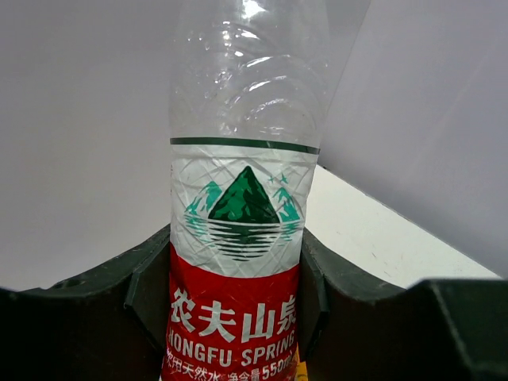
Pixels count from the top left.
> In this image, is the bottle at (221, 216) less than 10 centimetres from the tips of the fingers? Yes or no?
yes
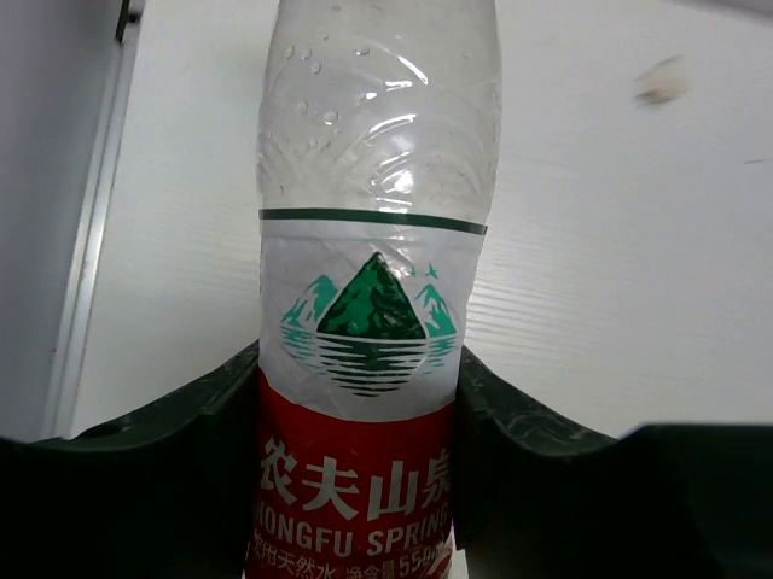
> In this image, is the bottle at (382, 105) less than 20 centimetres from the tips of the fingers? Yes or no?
yes
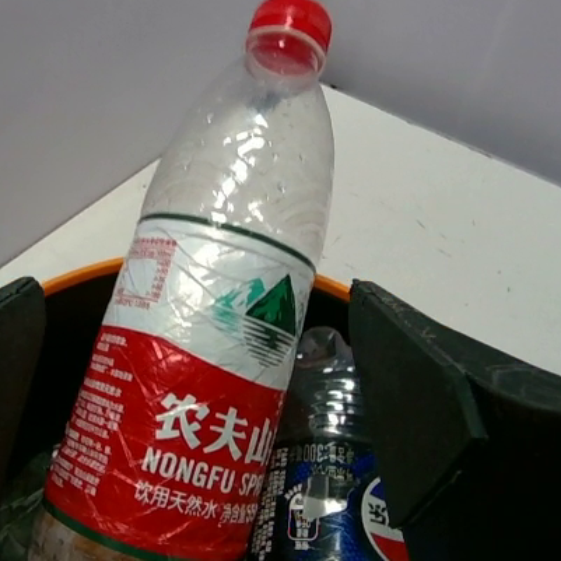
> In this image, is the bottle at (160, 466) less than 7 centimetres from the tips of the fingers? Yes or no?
yes
